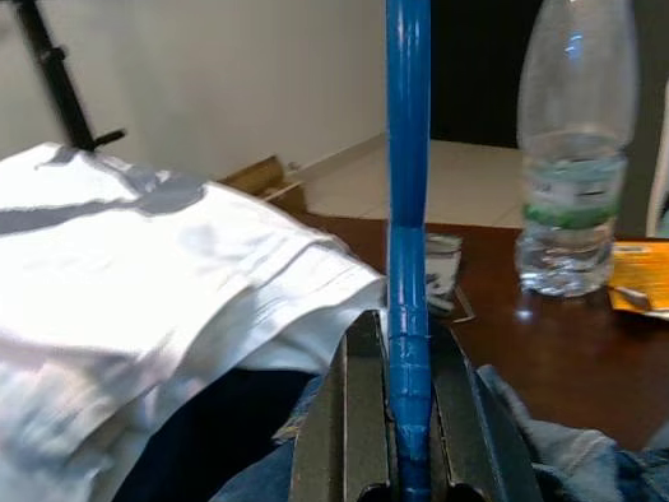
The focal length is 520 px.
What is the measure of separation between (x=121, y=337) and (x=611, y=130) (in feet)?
1.152

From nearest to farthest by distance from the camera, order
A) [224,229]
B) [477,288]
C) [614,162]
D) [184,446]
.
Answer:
[184,446] < [224,229] < [614,162] < [477,288]

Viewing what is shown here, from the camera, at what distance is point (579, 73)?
35.3 centimetres

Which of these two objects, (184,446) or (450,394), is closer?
(450,394)

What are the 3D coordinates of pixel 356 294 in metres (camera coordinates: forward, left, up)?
(0.277, -0.012, -0.024)

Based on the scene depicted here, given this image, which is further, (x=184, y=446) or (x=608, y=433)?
(x=608, y=433)

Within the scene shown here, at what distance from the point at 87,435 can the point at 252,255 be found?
0.355ft

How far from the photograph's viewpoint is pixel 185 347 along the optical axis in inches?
8.22

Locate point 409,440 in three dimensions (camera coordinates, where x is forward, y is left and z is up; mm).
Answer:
(75, -11, -28)

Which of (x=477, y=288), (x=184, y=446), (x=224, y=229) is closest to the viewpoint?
(x=184, y=446)

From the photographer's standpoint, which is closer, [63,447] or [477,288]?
[63,447]

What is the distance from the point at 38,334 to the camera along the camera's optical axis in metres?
0.217

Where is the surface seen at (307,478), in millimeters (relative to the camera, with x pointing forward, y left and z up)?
(68, 4, -30)

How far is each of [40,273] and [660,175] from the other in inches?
41.42

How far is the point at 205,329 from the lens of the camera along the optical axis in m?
0.215

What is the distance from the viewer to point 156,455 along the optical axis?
0.226m

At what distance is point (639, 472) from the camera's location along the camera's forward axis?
231 millimetres

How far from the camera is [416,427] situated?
7.6 centimetres

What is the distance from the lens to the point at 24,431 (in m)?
0.207

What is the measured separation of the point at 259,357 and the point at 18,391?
0.321 ft

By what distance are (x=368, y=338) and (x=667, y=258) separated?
1.551 feet

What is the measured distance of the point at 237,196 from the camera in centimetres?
34.2

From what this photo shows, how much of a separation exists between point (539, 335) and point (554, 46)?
0.213 meters
